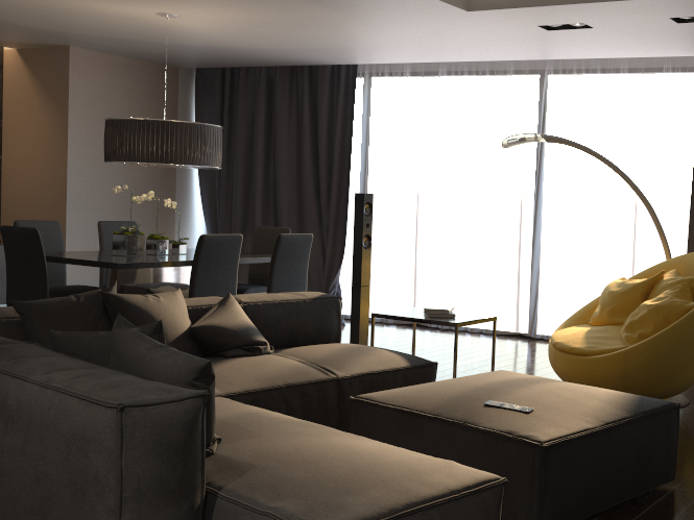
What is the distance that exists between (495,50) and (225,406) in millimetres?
4689

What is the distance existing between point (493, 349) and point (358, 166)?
4152 millimetres

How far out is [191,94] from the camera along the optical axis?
10147 mm

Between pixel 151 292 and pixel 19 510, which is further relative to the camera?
pixel 151 292

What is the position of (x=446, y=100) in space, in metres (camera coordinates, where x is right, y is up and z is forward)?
(0.95, 1.54, 8.80)

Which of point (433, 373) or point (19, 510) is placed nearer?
point (19, 510)

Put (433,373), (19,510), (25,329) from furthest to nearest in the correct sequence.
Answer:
(433,373) → (25,329) → (19,510)

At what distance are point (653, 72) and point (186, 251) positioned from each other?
13.6 ft

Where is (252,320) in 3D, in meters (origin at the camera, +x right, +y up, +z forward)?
(-0.49, -0.32, 5.05)

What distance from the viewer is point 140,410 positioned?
2.55m

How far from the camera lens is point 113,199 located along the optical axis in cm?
939

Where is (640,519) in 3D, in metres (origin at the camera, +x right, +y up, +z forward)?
(1.16, -1.04, 3.54)

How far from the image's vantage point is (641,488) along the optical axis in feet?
12.3

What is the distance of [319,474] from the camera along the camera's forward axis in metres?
2.78

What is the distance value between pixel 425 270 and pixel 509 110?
1.75m

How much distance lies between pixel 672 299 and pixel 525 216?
3.13 metres

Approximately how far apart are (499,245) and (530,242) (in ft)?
0.98

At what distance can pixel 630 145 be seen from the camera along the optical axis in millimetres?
7802

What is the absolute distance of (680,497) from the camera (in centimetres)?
380

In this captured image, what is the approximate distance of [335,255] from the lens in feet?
30.8

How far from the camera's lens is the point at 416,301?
903cm

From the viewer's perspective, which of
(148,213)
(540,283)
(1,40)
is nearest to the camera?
(540,283)

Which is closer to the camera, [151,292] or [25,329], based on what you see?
[25,329]
